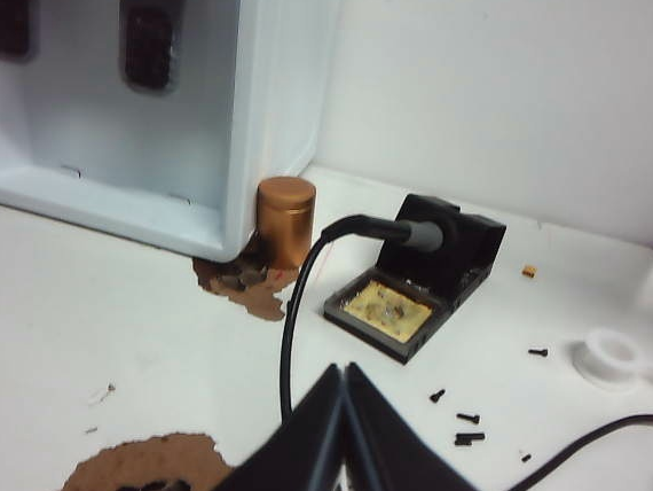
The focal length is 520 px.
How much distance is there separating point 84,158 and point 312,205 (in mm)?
204

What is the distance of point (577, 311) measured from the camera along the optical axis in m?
0.448

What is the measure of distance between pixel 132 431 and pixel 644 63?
53.3 cm

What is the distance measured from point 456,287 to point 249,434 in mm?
204

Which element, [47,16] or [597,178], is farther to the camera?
[597,178]

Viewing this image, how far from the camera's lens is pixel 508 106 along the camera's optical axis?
0.539 metres

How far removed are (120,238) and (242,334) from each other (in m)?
0.146

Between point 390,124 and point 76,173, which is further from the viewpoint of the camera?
point 390,124

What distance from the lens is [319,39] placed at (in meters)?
0.484

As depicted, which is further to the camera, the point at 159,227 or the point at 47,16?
the point at 159,227

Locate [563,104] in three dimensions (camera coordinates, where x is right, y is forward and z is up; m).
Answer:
(0.240, 0.526, 0.142)

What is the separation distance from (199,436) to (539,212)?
451mm

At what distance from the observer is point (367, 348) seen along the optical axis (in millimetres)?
368

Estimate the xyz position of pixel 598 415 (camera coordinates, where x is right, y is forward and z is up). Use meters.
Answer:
(0.182, 0.350, -0.114)

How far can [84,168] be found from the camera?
1.503 feet

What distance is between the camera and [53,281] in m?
0.371

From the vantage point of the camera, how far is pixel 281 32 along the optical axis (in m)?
0.371

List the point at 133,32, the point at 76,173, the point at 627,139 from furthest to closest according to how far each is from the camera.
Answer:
the point at 627,139, the point at 76,173, the point at 133,32

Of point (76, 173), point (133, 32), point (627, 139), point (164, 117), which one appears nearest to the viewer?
point (133, 32)

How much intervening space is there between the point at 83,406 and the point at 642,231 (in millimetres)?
576

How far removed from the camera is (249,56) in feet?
1.079

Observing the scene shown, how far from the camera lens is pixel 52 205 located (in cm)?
42.6

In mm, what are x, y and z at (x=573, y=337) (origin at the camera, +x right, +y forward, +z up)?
(197, 416, -73)
